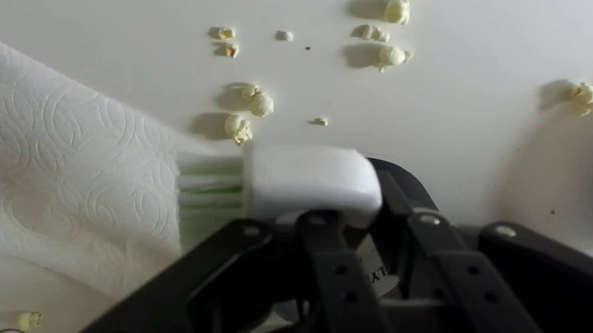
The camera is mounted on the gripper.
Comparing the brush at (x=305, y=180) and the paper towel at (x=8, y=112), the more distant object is the paper towel.
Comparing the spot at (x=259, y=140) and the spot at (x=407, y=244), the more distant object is the spot at (x=259, y=140).
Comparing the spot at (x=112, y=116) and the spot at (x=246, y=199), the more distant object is the spot at (x=112, y=116).
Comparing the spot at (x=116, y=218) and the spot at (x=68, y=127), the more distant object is the spot at (x=116, y=218).
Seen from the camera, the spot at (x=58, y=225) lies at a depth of 344 mm.
